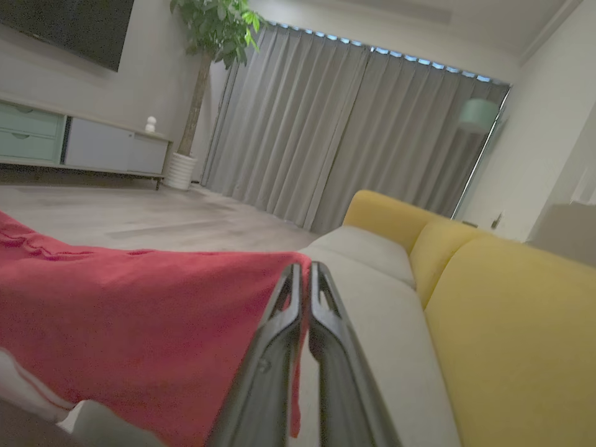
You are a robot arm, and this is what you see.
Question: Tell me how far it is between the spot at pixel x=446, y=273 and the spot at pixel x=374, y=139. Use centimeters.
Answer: About 239.7 cm.

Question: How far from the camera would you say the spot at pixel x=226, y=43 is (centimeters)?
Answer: That's 298.1 cm.

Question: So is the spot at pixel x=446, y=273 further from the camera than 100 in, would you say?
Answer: Nope.

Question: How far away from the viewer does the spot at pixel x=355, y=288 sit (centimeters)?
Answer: 93.6 cm or so.

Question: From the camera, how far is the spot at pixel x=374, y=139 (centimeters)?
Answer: Looks like 333.1 cm.

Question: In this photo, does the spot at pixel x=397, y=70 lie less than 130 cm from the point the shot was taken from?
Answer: Nope.

